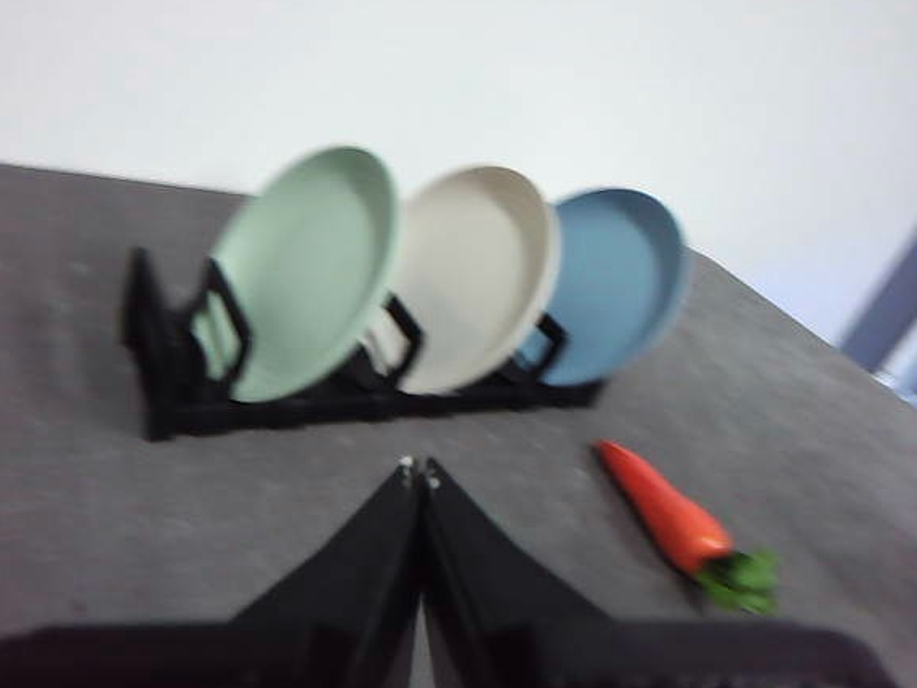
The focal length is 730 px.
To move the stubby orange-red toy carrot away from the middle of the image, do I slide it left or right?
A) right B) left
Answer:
A
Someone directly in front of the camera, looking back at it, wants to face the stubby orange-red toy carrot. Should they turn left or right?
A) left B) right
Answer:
A
